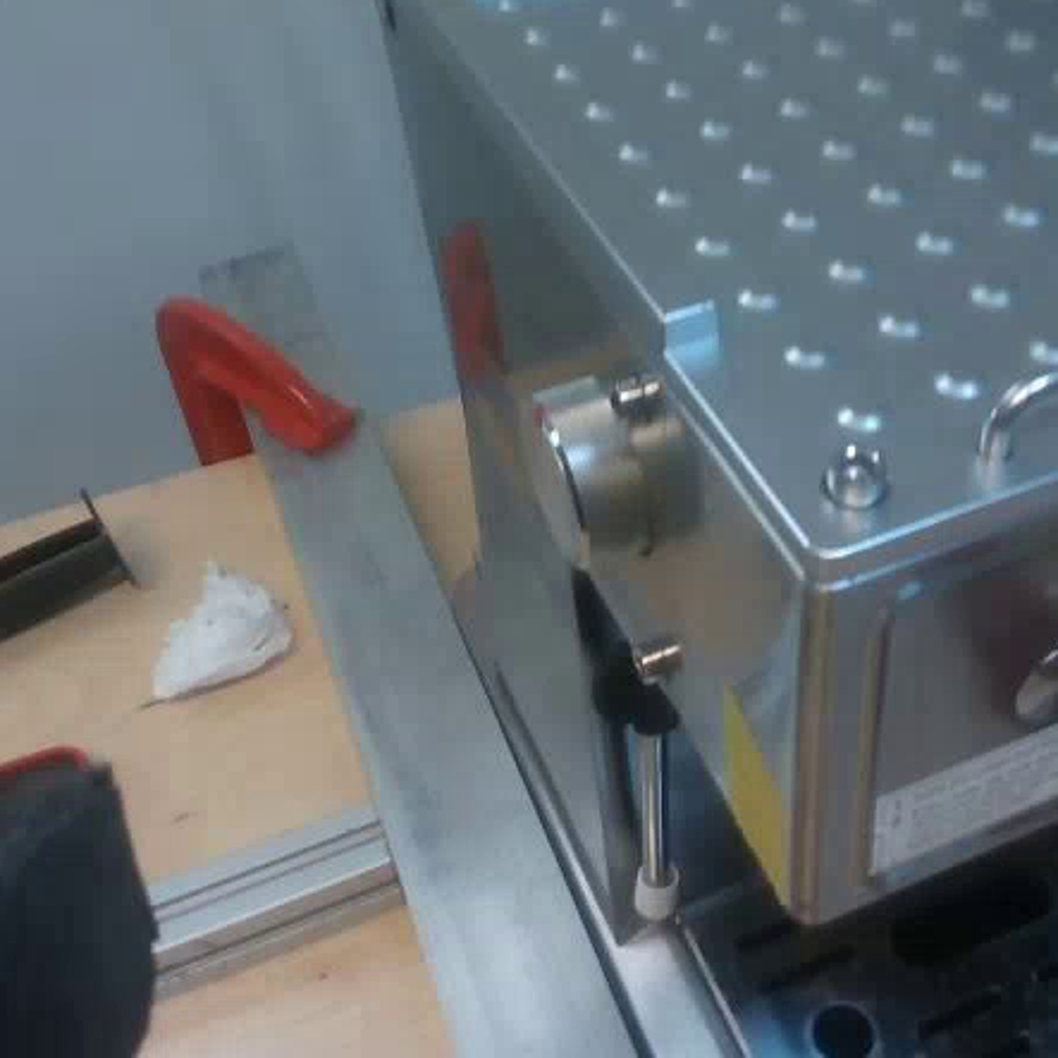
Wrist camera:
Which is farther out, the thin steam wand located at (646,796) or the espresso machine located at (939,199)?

That would be the thin steam wand.

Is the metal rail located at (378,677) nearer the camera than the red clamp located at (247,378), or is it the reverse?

It looks like the metal rail is nearer.

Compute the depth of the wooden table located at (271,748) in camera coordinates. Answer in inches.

Maybe 23.1 inches.

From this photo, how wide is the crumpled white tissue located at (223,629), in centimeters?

I'd say 3.9 centimeters.

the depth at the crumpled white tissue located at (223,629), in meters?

0.600 meters.

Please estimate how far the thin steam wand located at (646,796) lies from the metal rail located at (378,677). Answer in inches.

They're about 6.9 inches apart.

